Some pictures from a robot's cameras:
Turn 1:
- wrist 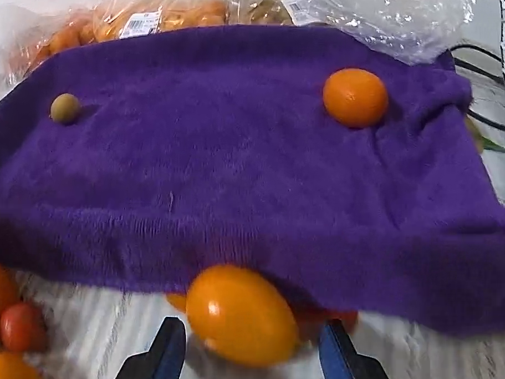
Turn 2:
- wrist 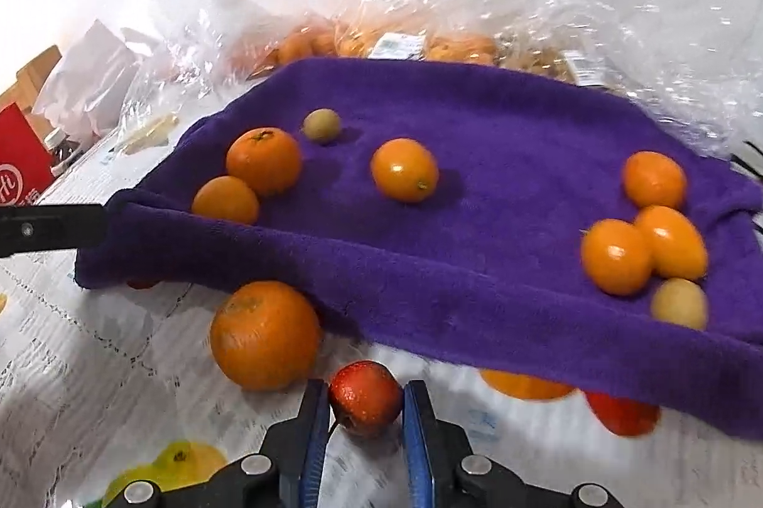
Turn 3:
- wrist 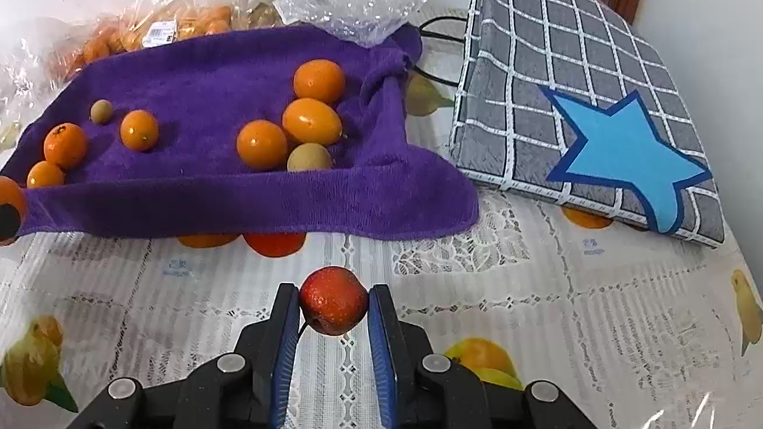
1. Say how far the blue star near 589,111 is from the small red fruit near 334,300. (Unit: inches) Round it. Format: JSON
{"estimate_in": 10}
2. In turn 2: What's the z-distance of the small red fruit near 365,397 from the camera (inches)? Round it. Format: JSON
{"estimate_in": 4}
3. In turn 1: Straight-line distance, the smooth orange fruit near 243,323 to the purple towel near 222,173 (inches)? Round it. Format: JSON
{"estimate_in": 4}
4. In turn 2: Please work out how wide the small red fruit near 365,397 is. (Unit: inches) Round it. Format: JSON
{"estimate_in": 1}
